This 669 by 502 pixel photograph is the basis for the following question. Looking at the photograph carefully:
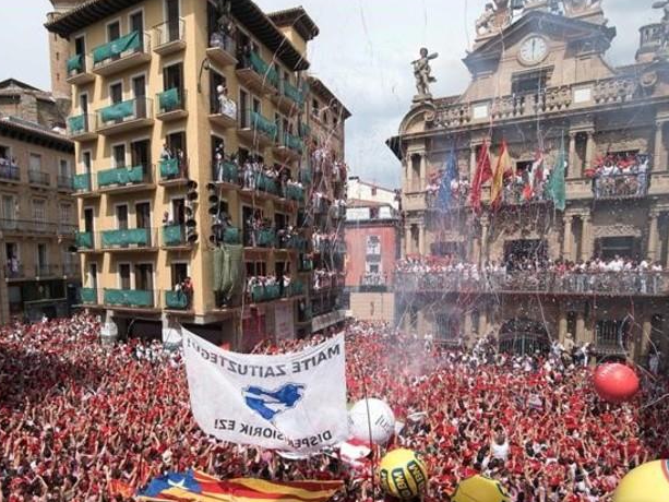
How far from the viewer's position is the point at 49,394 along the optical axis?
1512cm

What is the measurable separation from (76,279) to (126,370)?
19667 mm

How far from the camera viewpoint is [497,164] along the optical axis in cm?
2492

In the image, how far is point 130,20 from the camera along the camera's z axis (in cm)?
2289

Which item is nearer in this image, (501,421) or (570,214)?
(501,421)

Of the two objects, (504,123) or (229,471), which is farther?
(504,123)

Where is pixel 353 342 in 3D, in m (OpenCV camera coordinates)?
(0.76, 4.27, 24.03)

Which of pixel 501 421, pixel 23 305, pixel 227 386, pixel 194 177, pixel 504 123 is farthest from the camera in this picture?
pixel 23 305

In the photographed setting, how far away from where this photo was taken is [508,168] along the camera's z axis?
2536 cm

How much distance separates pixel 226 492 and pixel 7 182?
27874 millimetres

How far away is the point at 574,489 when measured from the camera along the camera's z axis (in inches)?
407

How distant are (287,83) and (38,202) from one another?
17.9 m

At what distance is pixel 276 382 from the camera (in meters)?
9.23

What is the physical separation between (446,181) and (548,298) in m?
7.12

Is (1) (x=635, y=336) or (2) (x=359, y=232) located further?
(2) (x=359, y=232)

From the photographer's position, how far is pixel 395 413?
14.3 m

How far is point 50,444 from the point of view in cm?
1161

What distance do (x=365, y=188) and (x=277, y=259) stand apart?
2441 centimetres

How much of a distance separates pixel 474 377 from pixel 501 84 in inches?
579

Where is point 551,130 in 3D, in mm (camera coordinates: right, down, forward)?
(9810, -5505, 24663)

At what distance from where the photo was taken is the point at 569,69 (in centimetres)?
2450

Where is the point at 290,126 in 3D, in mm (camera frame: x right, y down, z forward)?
(-2630, -7116, 29426)

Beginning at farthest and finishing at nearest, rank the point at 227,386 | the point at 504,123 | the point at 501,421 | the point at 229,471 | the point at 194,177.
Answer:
the point at 504,123 > the point at 194,177 > the point at 501,421 > the point at 229,471 > the point at 227,386
